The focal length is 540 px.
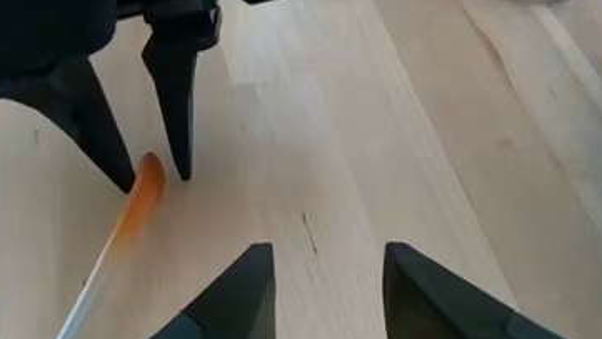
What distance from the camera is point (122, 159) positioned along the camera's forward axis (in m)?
0.24

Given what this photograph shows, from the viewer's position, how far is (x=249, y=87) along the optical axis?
0.29 metres

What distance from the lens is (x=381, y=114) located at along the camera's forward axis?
0.28m

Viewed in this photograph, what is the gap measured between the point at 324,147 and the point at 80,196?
0.12m

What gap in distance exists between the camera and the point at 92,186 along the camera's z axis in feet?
0.86

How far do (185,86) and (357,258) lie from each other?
104mm

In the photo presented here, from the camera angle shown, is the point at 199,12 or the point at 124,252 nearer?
the point at 199,12

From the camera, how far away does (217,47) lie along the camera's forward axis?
312 mm

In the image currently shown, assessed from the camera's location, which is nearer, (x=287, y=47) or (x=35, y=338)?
(x=35, y=338)

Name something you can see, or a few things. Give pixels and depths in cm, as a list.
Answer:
- orange-handled utensil (117, 244): 23.6 cm

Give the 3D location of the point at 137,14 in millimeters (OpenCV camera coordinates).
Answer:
(-66, -62, 216)

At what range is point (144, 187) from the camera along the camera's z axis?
0.24 meters

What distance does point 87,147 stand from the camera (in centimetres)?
22.7

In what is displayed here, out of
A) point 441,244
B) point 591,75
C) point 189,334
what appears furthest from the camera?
point 591,75

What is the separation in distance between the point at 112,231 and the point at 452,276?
18.8cm

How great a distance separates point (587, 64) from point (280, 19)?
0.17m

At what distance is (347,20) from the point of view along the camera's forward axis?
31.9 cm

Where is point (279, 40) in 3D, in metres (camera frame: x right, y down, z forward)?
(-0.013, -0.074, 0.313)
